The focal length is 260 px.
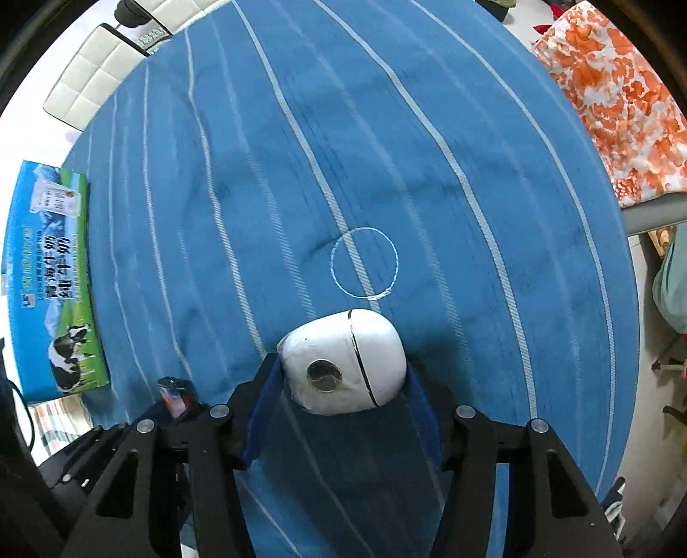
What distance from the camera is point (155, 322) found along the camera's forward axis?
0.564ft

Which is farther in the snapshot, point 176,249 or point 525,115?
point 176,249

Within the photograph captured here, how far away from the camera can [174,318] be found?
6.54 inches

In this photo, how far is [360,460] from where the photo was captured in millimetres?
142

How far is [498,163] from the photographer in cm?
11.7

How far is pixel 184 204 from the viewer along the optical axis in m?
0.161

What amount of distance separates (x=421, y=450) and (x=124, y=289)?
0.269 meters

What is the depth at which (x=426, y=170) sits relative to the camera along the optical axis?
127mm

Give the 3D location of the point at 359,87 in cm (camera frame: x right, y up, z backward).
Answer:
(1.2, 13.0, -13.1)

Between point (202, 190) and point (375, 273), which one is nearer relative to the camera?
point (375, 273)

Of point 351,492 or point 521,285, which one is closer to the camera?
point 521,285

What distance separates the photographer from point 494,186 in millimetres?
119

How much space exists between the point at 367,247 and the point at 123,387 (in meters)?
0.273

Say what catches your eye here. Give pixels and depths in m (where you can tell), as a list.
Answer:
- chalk circle (365, 262): 0.137 m
- white rounded case (343, 360): 0.105 m
- orange floral fabric (614, 94)

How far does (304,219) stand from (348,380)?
3.49 inches

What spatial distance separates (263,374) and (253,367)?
6.1cm

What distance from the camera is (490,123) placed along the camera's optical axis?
0.116 metres

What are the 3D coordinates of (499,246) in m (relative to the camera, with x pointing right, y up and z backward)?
(0.084, 0.024, -0.121)
